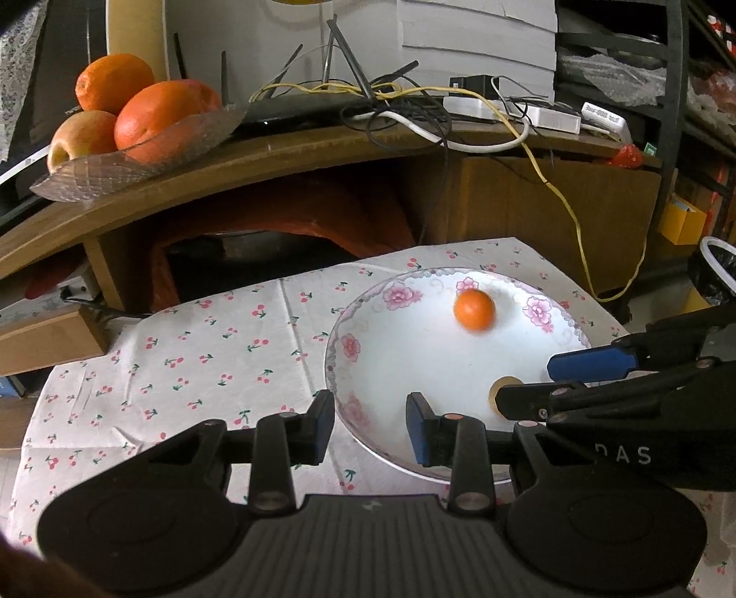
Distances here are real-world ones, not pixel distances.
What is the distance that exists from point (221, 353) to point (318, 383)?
0.305 feet

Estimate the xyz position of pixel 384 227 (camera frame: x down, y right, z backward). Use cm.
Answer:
(-13.0, 1.9, -47.5)

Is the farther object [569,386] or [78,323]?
[78,323]

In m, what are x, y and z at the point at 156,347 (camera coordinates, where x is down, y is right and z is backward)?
(0.026, -0.199, -0.273)

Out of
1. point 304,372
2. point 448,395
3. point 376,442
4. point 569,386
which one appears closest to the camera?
point 569,386

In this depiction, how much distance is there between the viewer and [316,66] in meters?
0.532

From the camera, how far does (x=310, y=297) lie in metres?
0.316

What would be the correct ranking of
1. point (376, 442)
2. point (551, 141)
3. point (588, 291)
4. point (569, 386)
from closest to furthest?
point (569, 386) < point (376, 442) < point (551, 141) < point (588, 291)

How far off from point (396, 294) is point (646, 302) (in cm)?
84.4

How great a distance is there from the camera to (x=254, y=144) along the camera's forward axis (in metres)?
0.297

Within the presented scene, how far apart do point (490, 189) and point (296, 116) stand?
0.796ft

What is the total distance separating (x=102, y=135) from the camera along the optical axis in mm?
196

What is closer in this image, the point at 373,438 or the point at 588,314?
the point at 373,438

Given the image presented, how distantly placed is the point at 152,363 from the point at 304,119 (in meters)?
0.308

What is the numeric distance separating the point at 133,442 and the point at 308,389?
144 millimetres

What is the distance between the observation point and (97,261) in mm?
261

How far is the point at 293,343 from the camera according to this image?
27.4 centimetres

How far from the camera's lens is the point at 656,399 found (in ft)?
0.232

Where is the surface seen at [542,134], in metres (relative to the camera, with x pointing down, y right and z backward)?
(-0.237, 0.220, -0.353)

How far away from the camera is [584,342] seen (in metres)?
0.206

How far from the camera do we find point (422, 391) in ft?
0.731

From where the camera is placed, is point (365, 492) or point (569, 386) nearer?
point (569, 386)

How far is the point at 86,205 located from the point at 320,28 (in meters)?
0.550
